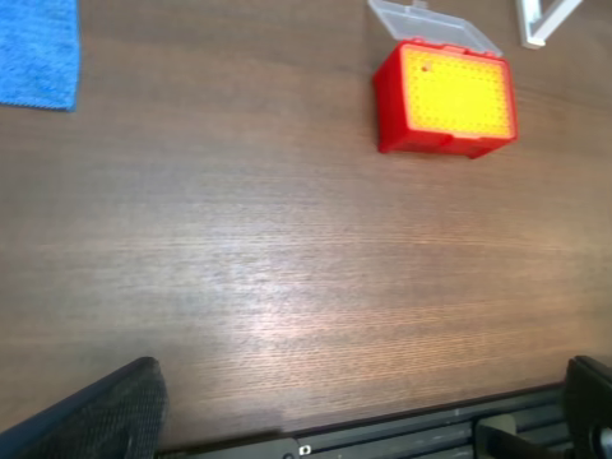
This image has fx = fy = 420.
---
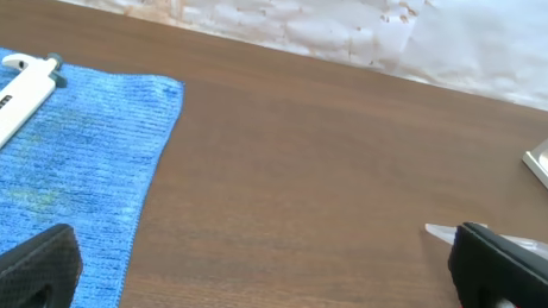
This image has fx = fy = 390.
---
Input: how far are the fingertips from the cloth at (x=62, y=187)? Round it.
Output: 0.25 metres
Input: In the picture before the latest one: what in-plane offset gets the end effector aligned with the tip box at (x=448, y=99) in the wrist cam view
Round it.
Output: Right by 0.06 metres; up by 0.01 metres
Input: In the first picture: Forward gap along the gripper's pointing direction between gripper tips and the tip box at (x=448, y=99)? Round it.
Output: 0.32 metres
